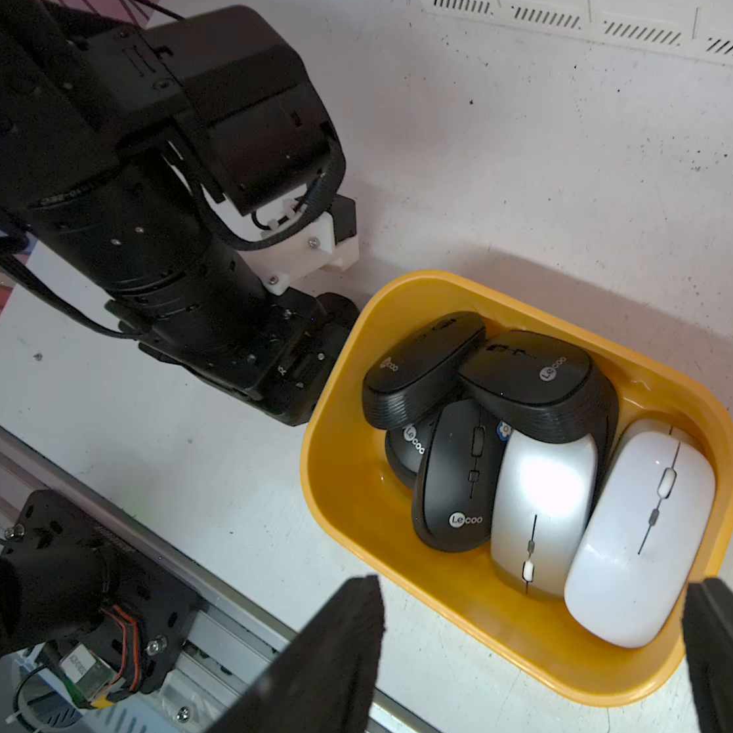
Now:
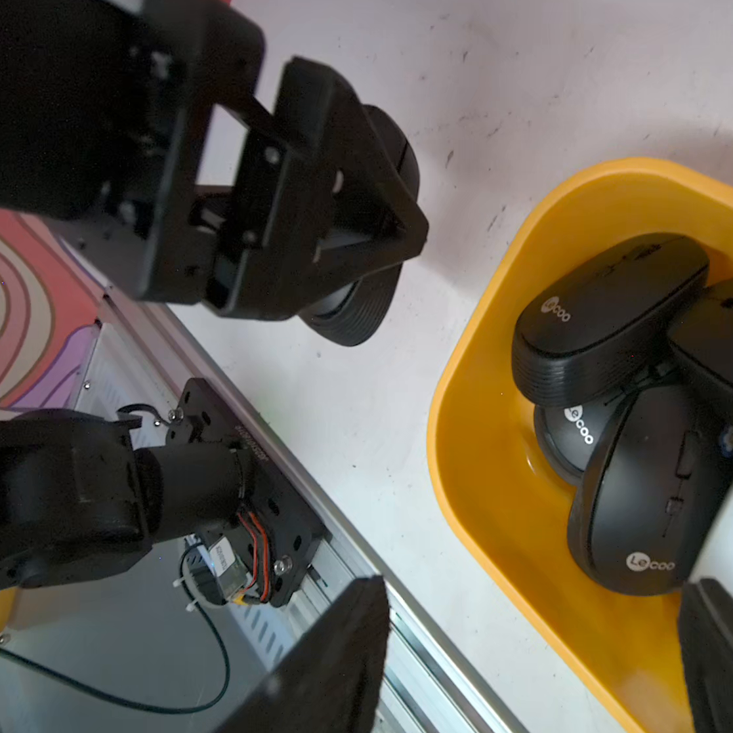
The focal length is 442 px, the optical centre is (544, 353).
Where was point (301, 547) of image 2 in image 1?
[177, 623]
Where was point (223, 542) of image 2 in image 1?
[79, 649]
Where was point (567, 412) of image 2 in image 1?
[406, 434]
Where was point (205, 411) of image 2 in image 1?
[54, 520]
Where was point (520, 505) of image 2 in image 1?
[377, 512]
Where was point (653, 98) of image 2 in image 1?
[449, 229]
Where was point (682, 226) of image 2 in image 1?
[468, 306]
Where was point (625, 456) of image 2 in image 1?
[439, 449]
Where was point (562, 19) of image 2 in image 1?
[385, 178]
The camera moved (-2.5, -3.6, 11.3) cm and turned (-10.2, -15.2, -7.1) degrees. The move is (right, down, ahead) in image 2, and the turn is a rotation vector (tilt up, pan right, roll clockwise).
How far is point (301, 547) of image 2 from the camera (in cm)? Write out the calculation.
Match in image 1: (177, 623)
Lens distortion: small, but non-square pixels can throw off triangulation
Depth by eye ≈ 31.0 cm
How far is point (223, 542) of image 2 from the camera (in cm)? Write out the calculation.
Match in image 1: (79, 649)
Lens distortion: small, but non-square pixels can throw off triangulation
Depth by eye ≈ 34.2 cm
